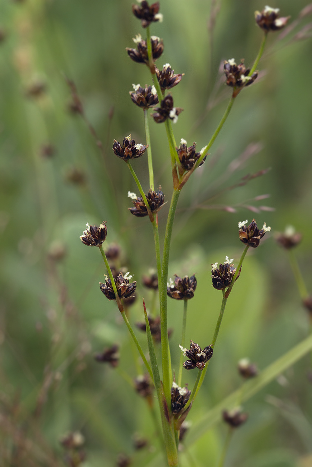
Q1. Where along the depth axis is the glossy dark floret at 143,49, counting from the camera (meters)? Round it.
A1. 0.15 m

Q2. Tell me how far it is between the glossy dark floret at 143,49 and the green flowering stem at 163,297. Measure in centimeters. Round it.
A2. 5 cm

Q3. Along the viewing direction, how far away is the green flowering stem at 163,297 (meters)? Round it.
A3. 0.15 m

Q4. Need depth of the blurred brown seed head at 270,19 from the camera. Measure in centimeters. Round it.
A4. 16 cm

